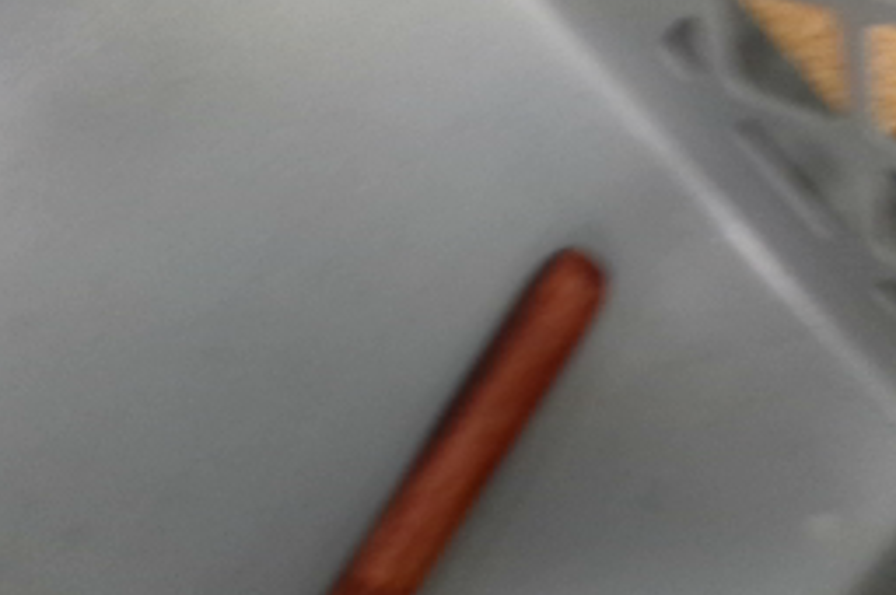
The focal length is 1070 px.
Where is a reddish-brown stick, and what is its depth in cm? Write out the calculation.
Pixel: (411, 526)
Endpoints: (383, 513), (442, 551)
Span in pixels = √((442 − 383)² + (551 − 513)²) = 70 px
True span ≈ 1.1 cm
Depth = focal length × true span / span in pixels = 1070 × 1.1 / 70 = 16.8 cm
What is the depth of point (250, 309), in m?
0.16
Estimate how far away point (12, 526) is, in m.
0.15
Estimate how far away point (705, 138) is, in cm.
17.9
